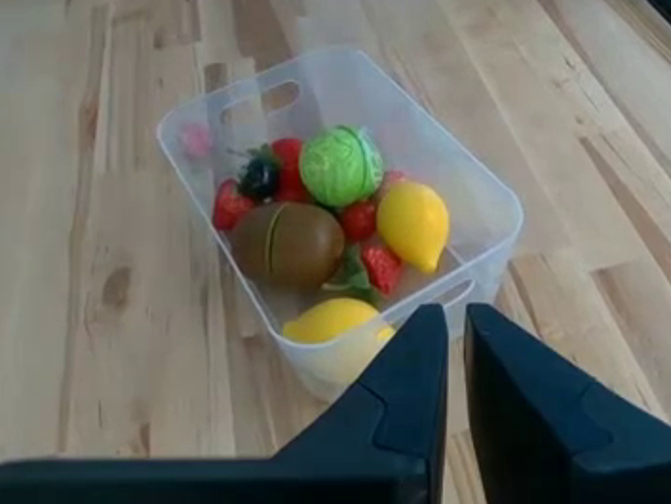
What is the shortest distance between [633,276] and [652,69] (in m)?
0.21

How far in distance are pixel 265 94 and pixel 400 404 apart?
36.1cm

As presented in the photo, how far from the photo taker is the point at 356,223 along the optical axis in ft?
1.22

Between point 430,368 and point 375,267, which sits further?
point 375,267

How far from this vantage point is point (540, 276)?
375mm

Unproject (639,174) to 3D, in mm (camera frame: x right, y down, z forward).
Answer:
(214, -55, 413)

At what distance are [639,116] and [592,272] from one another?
0.512ft

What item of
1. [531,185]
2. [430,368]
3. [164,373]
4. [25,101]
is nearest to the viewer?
[430,368]

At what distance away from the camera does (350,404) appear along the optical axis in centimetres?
7.0

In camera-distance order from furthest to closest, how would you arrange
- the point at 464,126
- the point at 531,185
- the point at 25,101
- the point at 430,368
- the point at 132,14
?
the point at 132,14, the point at 25,101, the point at 464,126, the point at 531,185, the point at 430,368

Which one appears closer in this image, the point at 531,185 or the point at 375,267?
the point at 375,267

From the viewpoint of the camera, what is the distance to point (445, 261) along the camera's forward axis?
0.39 m

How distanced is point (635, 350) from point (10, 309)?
0.38 meters

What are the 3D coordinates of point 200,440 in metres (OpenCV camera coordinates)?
(-0.070, 0.100, 0.344)

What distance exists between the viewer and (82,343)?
39.0 cm

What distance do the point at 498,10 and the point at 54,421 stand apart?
0.48m

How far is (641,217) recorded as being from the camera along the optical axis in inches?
15.38

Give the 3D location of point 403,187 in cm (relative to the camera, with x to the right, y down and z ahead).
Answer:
(3.8, -3.5, 33.3)

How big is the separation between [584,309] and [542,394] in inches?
12.34

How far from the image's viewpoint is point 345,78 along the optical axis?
1.372 ft

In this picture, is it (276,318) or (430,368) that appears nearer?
(430,368)

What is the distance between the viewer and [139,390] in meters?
0.37

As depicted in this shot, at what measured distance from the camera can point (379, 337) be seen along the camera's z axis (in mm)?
283
